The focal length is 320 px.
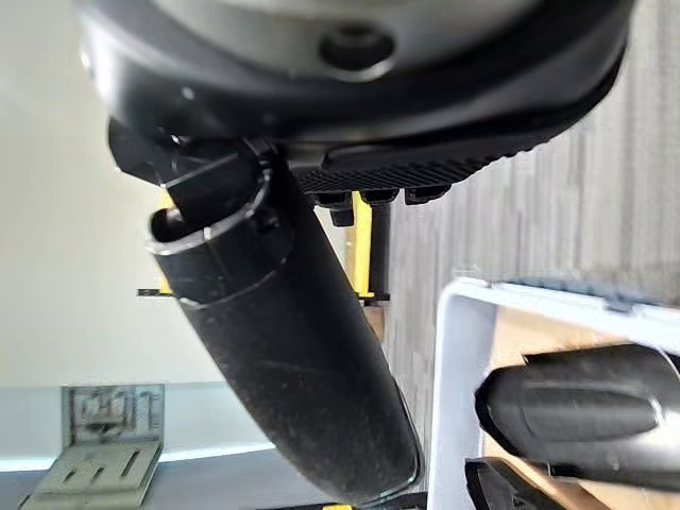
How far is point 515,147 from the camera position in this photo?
0.212ft

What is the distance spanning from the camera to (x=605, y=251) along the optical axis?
0.742 meters

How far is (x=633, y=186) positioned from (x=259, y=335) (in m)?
0.908

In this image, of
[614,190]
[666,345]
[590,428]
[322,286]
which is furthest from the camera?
[614,190]

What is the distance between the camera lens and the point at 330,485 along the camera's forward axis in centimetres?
8.2

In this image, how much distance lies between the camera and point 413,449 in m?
0.091

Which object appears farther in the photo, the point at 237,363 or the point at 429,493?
the point at 429,493

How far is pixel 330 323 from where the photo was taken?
65 millimetres

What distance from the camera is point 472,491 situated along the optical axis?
0.477 meters

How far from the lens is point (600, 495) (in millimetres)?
339

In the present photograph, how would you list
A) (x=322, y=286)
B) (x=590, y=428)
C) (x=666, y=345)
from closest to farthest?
(x=322, y=286) → (x=666, y=345) → (x=590, y=428)

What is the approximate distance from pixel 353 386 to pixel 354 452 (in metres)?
0.019

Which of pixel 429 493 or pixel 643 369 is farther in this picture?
pixel 429 493

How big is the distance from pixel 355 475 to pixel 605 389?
1.185ft

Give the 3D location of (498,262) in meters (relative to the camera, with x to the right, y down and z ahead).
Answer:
(0.541, -0.016, 1.095)

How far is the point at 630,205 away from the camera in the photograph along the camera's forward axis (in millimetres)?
686

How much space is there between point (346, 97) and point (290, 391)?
5.7 cm

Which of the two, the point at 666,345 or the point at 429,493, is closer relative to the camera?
the point at 666,345

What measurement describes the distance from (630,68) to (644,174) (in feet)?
0.780

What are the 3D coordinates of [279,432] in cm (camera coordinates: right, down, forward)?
(-1.4, 3.8, 7.4)

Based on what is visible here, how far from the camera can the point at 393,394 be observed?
0.083 m

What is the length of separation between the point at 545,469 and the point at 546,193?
2.466ft

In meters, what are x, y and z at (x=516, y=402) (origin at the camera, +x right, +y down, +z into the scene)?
(0.234, 0.178, 0.427)
